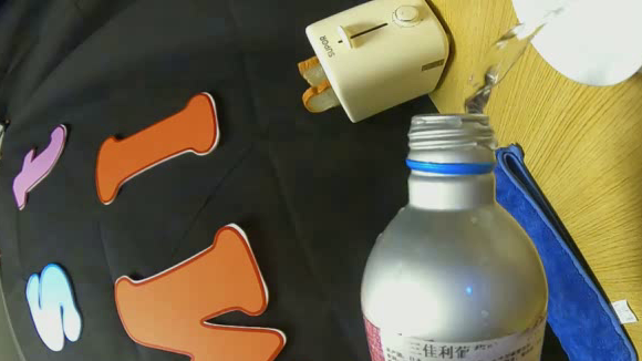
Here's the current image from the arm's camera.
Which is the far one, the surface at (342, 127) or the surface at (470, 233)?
The surface at (342, 127)
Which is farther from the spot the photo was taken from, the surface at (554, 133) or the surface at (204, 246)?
The surface at (204, 246)
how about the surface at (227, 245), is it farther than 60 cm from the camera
Nope
